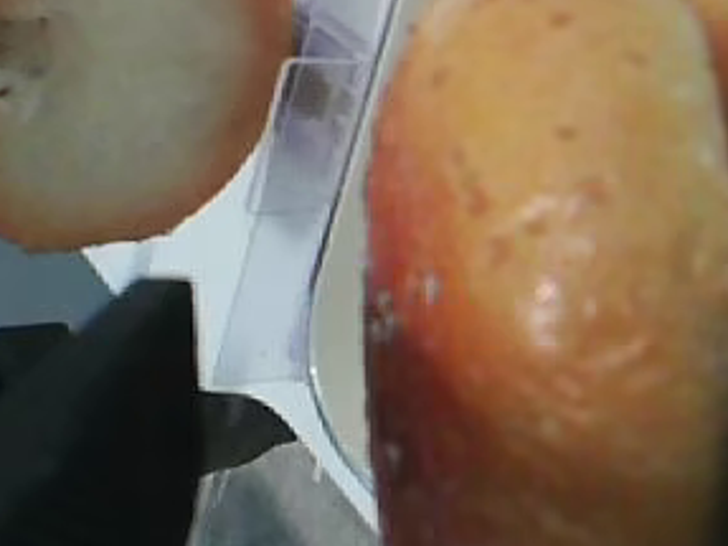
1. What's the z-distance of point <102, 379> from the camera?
Roughly 9.8 cm from the viewpoint.
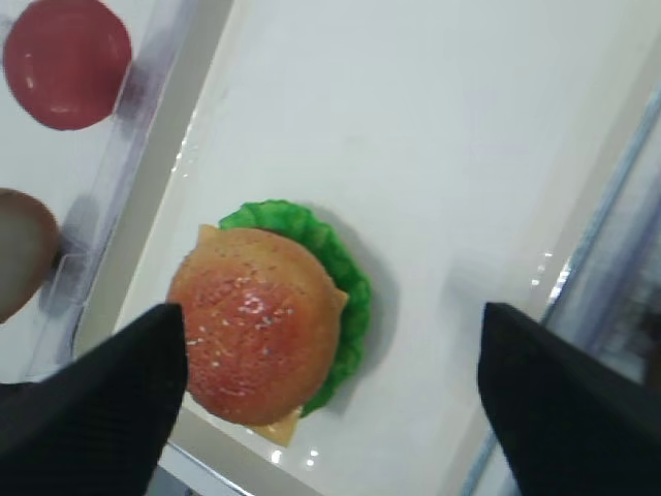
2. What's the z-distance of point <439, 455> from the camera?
Roughly 27.7 cm from the viewpoint.
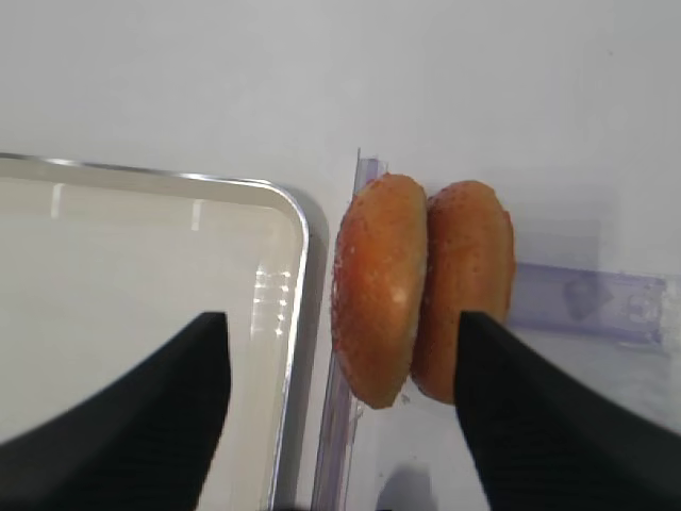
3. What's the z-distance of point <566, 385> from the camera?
Roughly 8.6 cm from the viewpoint.
